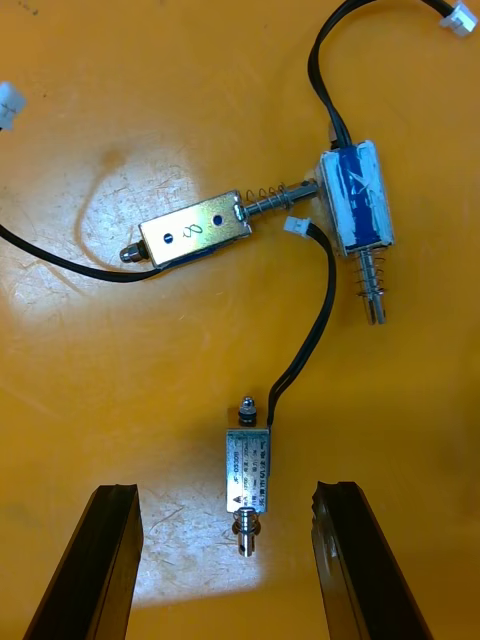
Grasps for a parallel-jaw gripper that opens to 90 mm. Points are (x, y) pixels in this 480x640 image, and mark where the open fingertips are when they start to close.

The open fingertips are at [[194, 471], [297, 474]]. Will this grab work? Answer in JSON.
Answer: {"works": true}

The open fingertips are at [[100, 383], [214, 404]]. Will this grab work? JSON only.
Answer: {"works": false, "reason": "misses"}

